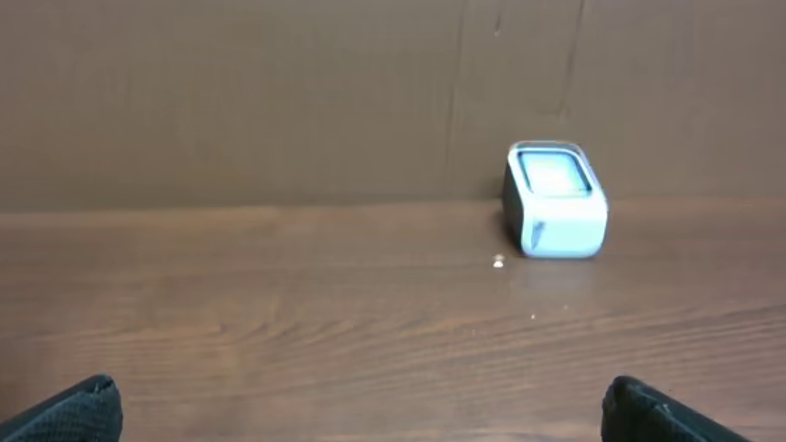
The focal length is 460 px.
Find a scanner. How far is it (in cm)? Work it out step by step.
Pixel: (555, 200)
Edges: (502, 199), (606, 199)
Size in the image = 606 - 502 = 104 px
Real size ~ 11.1 cm
Depth = focal length * real size / size in the image = 460 * 11.1 / 104 = 49.1 cm
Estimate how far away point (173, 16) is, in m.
0.527
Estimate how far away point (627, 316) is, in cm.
41.3
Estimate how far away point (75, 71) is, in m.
0.554
